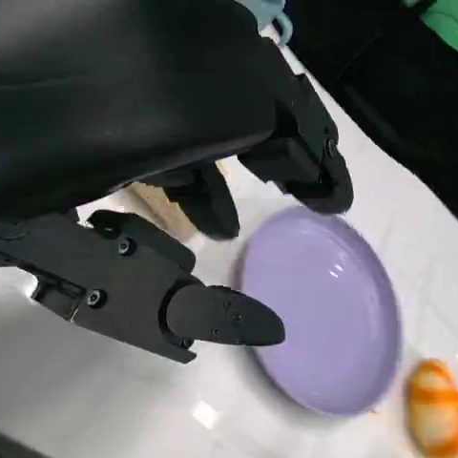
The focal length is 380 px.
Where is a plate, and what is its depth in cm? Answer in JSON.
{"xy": [309, 266], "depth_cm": 38.7}
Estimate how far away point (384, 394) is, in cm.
34.9
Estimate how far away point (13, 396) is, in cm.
21.0
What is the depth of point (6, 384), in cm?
21.1
